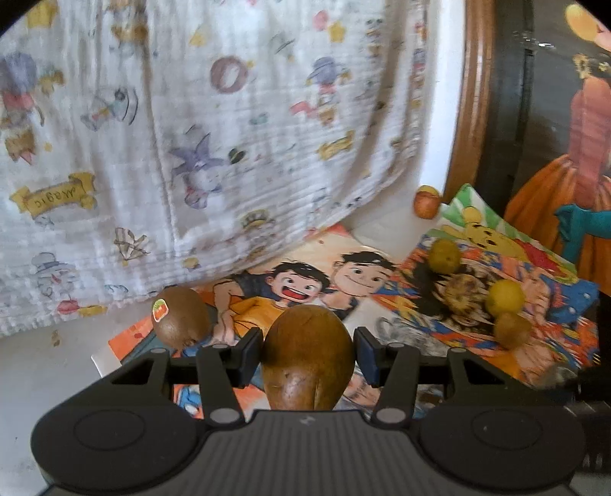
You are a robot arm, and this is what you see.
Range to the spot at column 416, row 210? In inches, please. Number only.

23.5

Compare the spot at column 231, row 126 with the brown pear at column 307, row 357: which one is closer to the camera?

brown pear at column 307, row 357

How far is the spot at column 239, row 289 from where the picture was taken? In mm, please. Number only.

330

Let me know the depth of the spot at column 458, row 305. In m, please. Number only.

0.312

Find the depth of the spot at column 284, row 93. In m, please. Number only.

0.243

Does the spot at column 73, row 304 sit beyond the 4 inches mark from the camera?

yes

